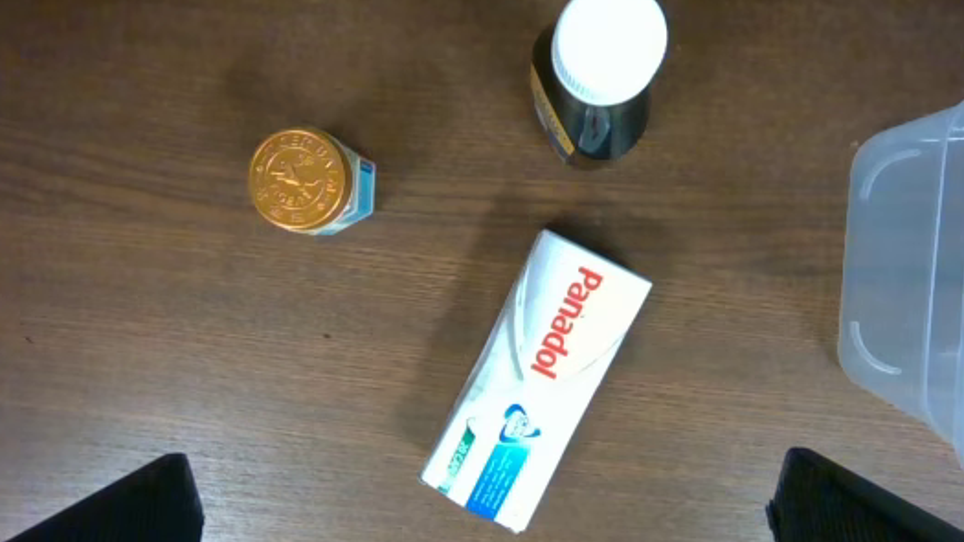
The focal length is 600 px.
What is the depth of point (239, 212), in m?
0.28
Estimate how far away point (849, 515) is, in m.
0.08
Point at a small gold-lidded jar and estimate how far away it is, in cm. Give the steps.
Position in the image: (305, 182)
Opposite edges: (312, 129), (312, 234)
Apparent size = 234 - 129 = 105 px
Real size: about 4.0 cm
Distance = focal length * real size / apparent size = 600 * 4.0 / 105 = 22.9 cm
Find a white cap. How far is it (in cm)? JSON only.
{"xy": [599, 74], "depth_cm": 16.5}
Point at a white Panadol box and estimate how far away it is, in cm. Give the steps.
Position in the image: (542, 379)
Opposite edges: (470, 510), (597, 255)
Apparent size = sqrt((597 - 470)^2 + (510 - 255)^2) = 285 px
Real size: about 12.0 cm
Distance = focal length * real size / apparent size = 600 * 12.0 / 285 = 25.3 cm
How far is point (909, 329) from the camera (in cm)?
23.2
